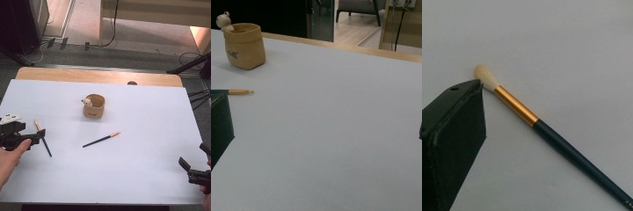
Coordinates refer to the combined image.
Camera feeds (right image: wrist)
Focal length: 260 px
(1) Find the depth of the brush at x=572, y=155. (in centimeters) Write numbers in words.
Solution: sixteen centimetres
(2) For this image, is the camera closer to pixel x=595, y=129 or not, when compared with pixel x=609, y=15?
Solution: yes
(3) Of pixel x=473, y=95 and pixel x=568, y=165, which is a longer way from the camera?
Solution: pixel x=568, y=165
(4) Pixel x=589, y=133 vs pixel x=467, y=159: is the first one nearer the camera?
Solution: no
